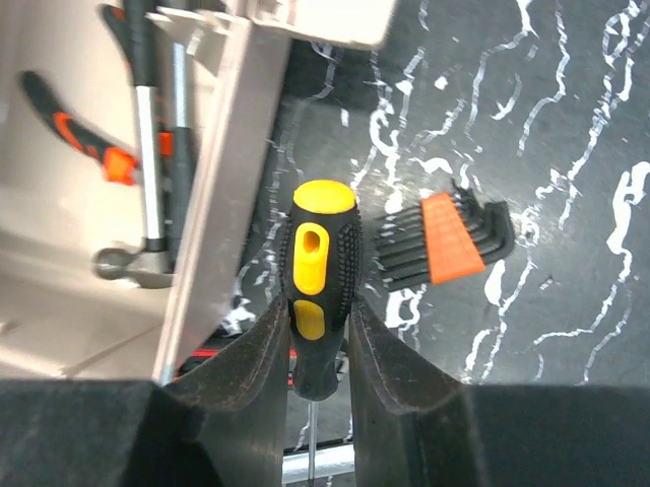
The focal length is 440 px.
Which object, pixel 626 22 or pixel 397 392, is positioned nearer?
pixel 397 392

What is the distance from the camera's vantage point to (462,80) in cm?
25.6

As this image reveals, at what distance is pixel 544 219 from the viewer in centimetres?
25.3

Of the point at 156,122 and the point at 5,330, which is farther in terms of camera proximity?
the point at 156,122

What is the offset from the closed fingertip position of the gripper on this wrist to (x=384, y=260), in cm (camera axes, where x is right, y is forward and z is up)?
(3.8, 11.8, 1.0)

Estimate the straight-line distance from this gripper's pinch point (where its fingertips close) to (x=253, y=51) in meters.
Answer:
0.108

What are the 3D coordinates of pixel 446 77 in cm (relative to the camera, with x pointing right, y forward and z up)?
(7.1, 25.7, 9.7)

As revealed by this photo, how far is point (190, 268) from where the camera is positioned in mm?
170

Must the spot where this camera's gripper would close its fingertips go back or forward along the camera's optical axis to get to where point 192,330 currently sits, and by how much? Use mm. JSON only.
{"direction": "forward", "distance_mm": 47}

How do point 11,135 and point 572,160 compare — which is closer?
point 572,160

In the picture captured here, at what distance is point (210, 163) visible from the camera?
16.8cm

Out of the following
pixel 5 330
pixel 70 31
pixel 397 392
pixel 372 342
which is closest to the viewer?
pixel 397 392

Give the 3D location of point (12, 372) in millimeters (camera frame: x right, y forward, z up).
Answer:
(-136, 190, -57)

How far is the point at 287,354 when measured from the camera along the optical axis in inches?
5.04

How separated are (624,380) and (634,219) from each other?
0.305ft

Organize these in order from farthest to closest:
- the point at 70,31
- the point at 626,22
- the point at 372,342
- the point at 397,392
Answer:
the point at 70,31, the point at 626,22, the point at 372,342, the point at 397,392

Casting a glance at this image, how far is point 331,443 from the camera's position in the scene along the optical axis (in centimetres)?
27.8

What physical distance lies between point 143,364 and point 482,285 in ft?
0.623

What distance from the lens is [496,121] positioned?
10.02 inches

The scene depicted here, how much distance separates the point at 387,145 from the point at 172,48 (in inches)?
5.46

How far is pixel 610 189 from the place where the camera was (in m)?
0.247

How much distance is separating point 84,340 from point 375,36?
200 millimetres

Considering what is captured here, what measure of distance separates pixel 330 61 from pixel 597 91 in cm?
15.3

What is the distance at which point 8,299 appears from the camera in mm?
251

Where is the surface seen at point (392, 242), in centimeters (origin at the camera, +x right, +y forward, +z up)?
(4.1, 26.6, 0.0)

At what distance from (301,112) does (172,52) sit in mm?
82

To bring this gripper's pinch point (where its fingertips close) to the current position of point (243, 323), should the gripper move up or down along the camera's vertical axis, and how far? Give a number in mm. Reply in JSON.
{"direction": "down", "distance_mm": 31}
